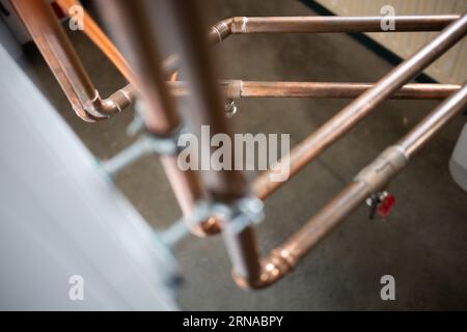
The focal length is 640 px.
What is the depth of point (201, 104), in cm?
53.3
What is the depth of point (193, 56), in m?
0.511
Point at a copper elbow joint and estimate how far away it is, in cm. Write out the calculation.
Pixel: (269, 270)
Edges: (240, 286), (294, 255)
Apparent size = sqrt((294 - 240)^2 + (286 - 255)^2) = 62 px
Real size: about 6.8 cm
Distance = focal length * real size / apparent size = 640 * 6.8 / 62 = 70.2 cm
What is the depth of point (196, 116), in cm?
54.4
